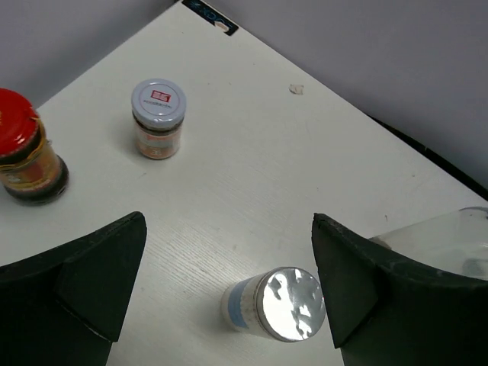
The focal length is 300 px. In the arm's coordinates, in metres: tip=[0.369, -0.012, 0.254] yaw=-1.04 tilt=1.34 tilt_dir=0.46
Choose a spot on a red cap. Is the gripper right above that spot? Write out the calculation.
Red cap: pixel (17, 125)
Where the gripper would land: (172, 281)
Offset right in the picture ≈ -0.152 m
Offset up in the picture ≈ 0.100 m
Picture right, in the arm's axes = (cos(yaw), sin(yaw)) = (cos(-1.04), sin(-1.04)) = (0.506, -0.862)
Picture up, in the arm's axes = (-sin(yaw), cos(yaw)) = (0.862, 0.506)
Move = offset right × picture right + offset up × picture up = -0.152 × (0.506, -0.862) + 0.100 × (0.862, 0.506) = (0.009, 0.182) m
Goal = tip + move = (0.369, -0.012) + (0.009, 0.182) = (0.378, 0.170) m
Length of the move = √(0.009² + 0.182²) = 0.182 m
Lined up (within 0.02 m)? 0.182 ≥ 0.02, so no
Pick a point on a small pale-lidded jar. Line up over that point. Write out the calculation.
Small pale-lidded jar: pixel (158, 99)
Where the gripper would land: (172, 281)
Offset right in the picture ≈ -0.046 m
Offset up in the picture ≈ 0.182 m
Picture right, in the arm's axes = (cos(yaw), sin(yaw)) = (cos(-1.04), sin(-1.04)) = (0.506, -0.862)
Picture up, in the arm's axes = (-sin(yaw), cos(yaw)) = (0.862, 0.506)
Move = offset right × picture right + offset up × picture up = -0.046 × (0.506, -0.862) + 0.182 × (0.862, 0.506) = (0.134, 0.132) m
Goal = tip + move = (0.369, -0.012) + (0.134, 0.132) = (0.503, 0.120) m
Length of the move = √(0.134² + 0.132²) = 0.188 m
Lined up to begin with (within 0.02 m)? 0.188 ≥ 0.02, so no
